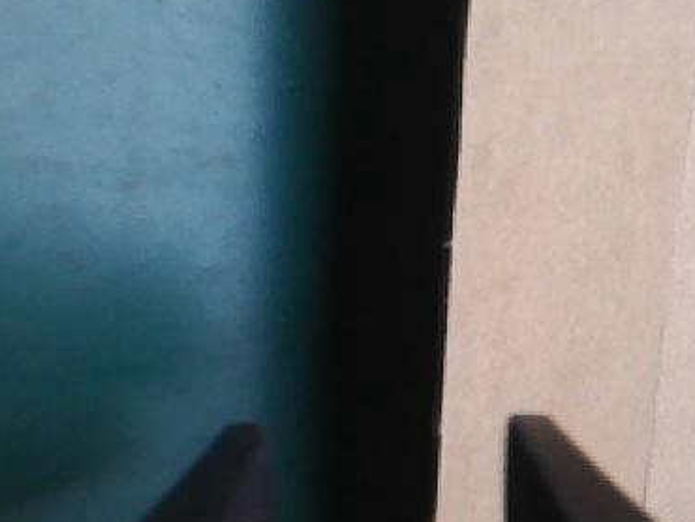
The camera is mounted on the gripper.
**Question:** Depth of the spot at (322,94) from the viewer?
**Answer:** That's 5.5 inches.

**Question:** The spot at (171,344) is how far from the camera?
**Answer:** About 5.3 inches from the camera.

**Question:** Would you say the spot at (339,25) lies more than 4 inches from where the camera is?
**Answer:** yes

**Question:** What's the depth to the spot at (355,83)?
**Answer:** It's 5.6 inches away.

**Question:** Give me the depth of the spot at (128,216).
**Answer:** 4.9 inches or so.

